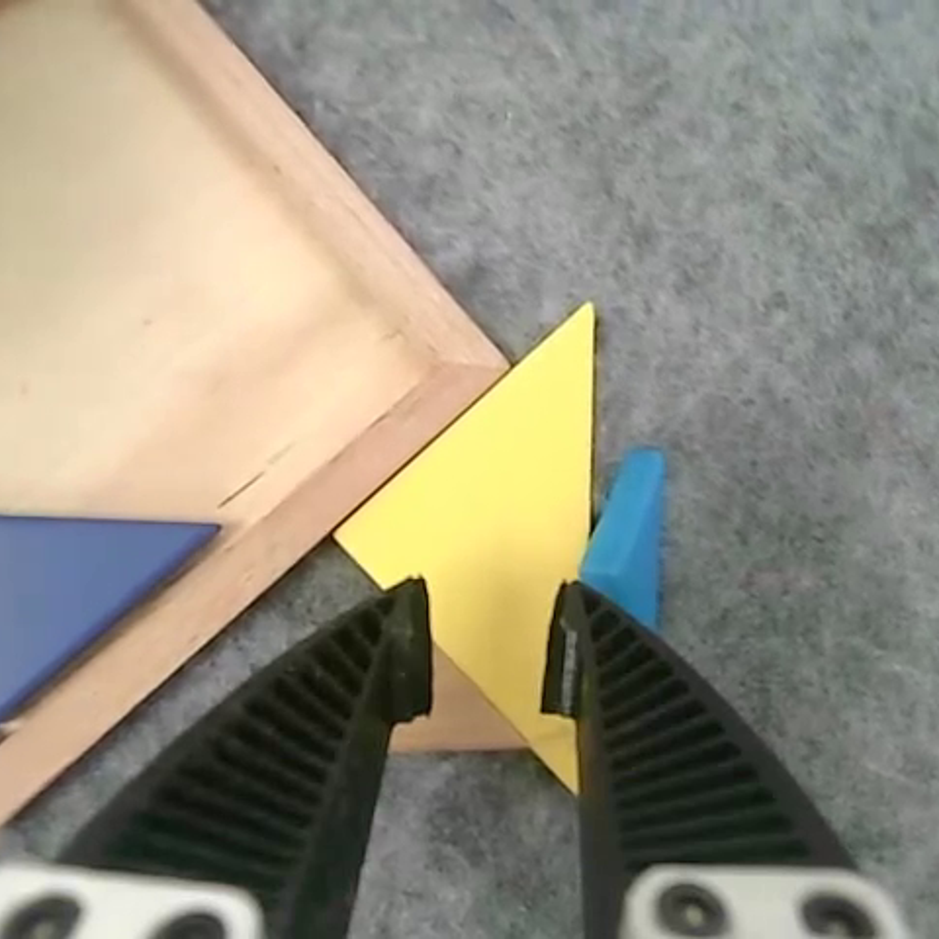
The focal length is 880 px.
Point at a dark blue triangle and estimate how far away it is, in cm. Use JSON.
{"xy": [16, 589], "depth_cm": 14.4}
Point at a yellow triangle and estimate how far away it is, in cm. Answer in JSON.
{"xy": [493, 491], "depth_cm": 17.0}
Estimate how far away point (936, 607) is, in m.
0.200
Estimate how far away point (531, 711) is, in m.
0.168
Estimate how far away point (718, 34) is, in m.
0.205
